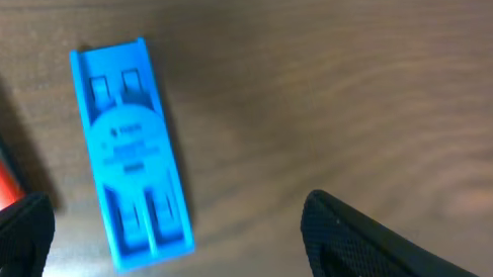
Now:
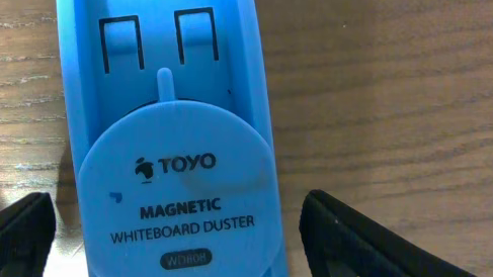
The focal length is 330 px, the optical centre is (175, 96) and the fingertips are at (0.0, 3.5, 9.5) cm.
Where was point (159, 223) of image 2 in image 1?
[121, 154]
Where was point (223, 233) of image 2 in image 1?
[147, 154]
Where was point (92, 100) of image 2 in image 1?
[90, 111]
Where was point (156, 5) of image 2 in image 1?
[113, 69]
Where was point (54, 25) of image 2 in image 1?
[69, 83]
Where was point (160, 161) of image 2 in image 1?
[119, 128]
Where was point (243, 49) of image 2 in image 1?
[149, 84]
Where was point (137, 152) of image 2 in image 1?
[110, 126]
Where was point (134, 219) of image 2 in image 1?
[111, 153]
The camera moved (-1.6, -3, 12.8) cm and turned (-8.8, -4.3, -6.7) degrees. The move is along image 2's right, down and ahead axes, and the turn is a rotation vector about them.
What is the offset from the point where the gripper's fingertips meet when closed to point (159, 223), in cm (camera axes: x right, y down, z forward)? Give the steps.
In image 1: (121, 154)
Lens distortion: small
With the camera's turn undone = (121, 154) rotated by (8.8, 4.3, 6.7) degrees = (143, 97)
Disparity in y = 97 - 223 = -126 px
Pixels from centre = 97 - 96 = 1 px
Depth = (focal length * move down - pixels from centre * move ahead) / disparity = (330 * (-3) - 1 * 12.8) / (-126) = (-990 - 12.8) / (-126) = -1002.8 / (-126) = 8.0 cm
Right of the camera = (x - centre x) * depth / focal length = (159 - 175) * 8.0 / 330 = -0.4 cm
Down from the camera = (y - centre y) * depth / focal length = (223 - 96) * 8.0 / 330 = 3.1 cm
Offset = (right, down, depth) - fingertips = (-0.4, 3.1, 8.0) - (0.0, 3.5, 9.5) = (-0.4, -0.4, -1.5) cm
Between the fingers? maybe
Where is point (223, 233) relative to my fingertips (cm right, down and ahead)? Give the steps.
In image 1: (147, 154)
Lens distortion: small
With the camera's turn undone = (147, 154) rotated by (8.8, 4.3, 6.7) degrees = (169, 101)
Disparity in y = 101 - 233 = -132 px
Pixels from centre = 101 - 96 = 5 px
Depth = (focal length * move down - pixels from centre * move ahead) / disparity = (330 * (-3) - 5 * 12.8) / (-132) = (-990 - 64) / (-132) = -1054 / (-132) = 8.0 cm
Right of the camera = (x - centre x) * depth / focal length = (223 - 175) * 8.0 / 330 = 1.2 cm
Down from the camera = (y - centre y) * depth / focal length = (233 - 96) * 8.0 / 330 = 3.3 cm
Offset = (right, down, depth) - fingertips = (1.2, 3.3, 8.0) - (0.0, 3.5, 9.5) = (1.2, -0.2, -1.5) cm
Between the fingers? yes
